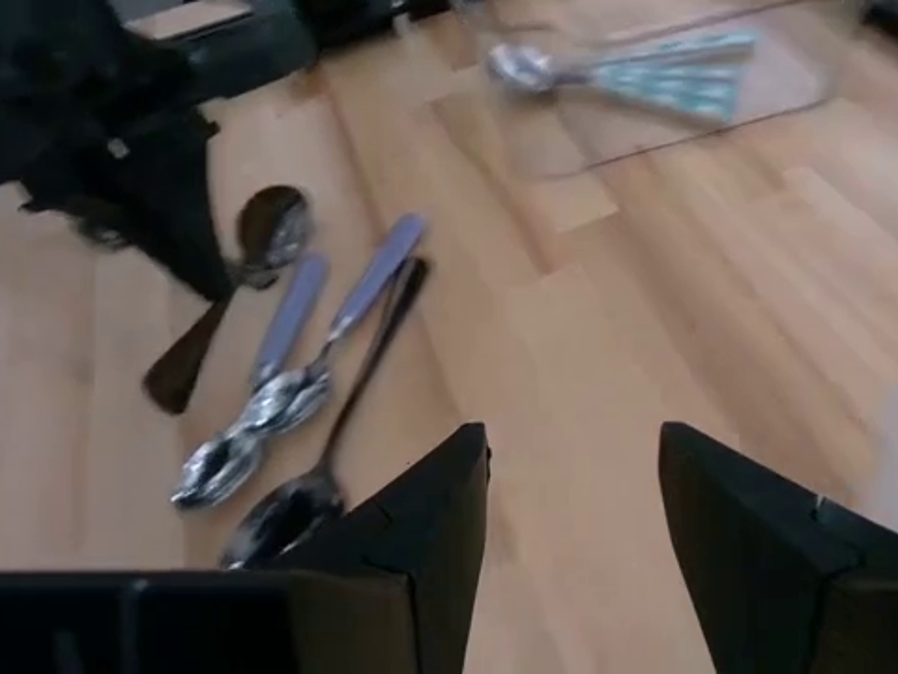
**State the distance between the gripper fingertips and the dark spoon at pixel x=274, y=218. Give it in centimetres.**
Approximately 32.8 centimetres.

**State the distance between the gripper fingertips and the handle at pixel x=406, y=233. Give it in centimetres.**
Approximately 29.1 centimetres.

